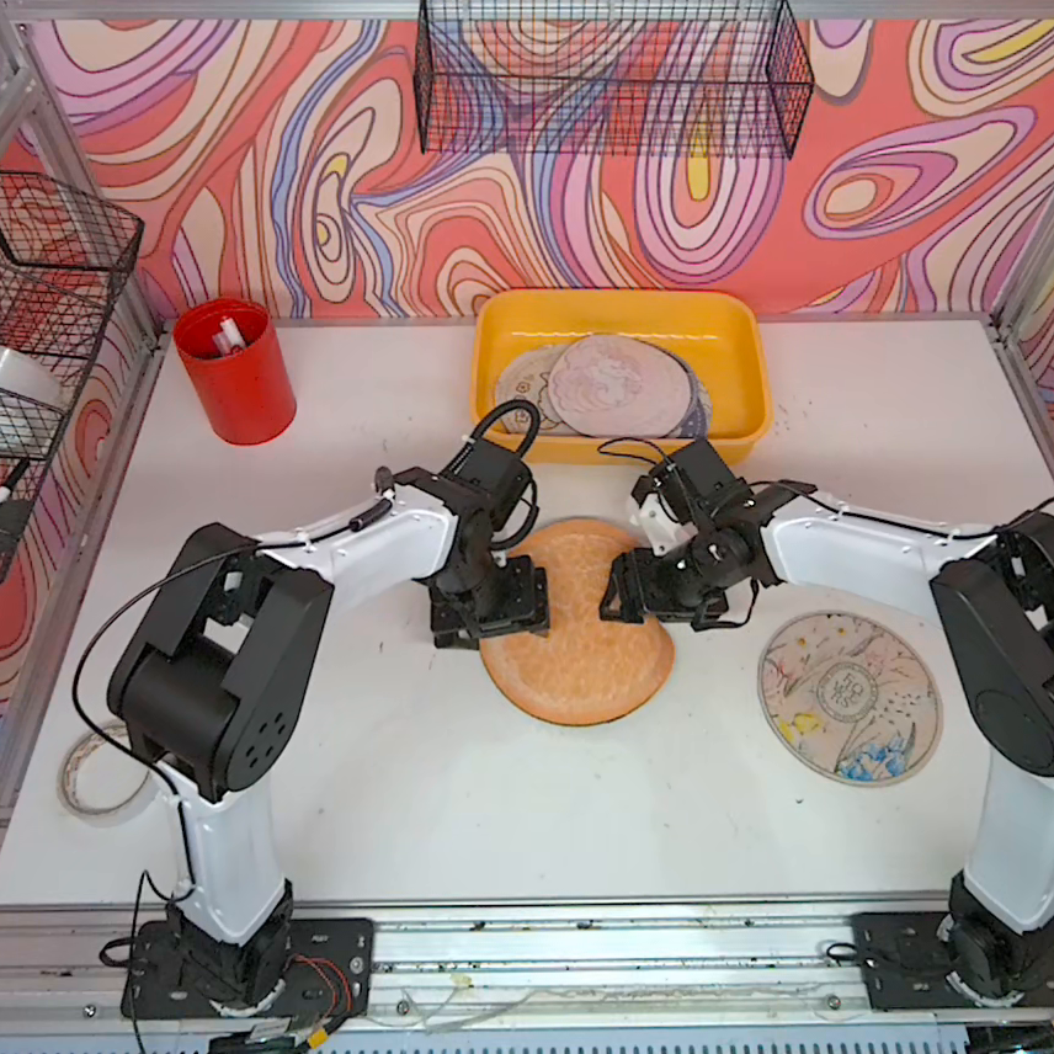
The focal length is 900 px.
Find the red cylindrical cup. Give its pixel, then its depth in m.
(234, 352), 1.017 m
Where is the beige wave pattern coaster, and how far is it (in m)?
(845, 696), 0.898 m
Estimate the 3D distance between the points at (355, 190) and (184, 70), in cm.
22.9
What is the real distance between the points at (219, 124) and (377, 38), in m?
0.217
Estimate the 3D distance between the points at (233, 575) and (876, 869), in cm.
64.6
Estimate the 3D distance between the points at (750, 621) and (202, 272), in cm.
84.2
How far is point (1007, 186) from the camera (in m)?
1.116
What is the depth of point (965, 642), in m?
0.516
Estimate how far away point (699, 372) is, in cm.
116.9
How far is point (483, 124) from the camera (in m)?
1.041
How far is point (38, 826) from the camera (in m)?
0.830
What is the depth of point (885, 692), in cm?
90.1
